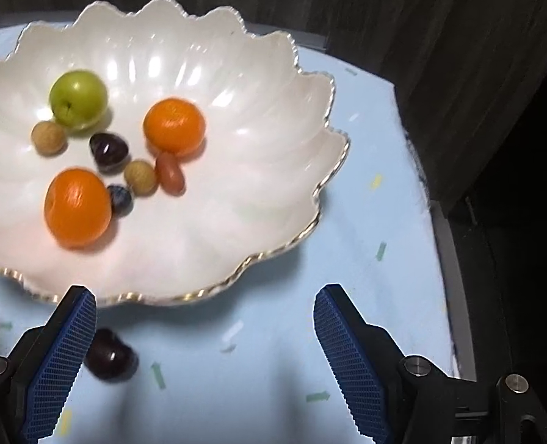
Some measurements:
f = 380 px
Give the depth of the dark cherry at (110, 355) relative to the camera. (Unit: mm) 173
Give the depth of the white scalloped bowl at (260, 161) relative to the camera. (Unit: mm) 277
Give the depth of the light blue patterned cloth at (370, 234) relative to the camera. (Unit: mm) 269
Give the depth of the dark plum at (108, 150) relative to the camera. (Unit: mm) 239
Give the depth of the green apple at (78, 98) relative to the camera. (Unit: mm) 240
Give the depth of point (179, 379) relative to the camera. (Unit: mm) 193
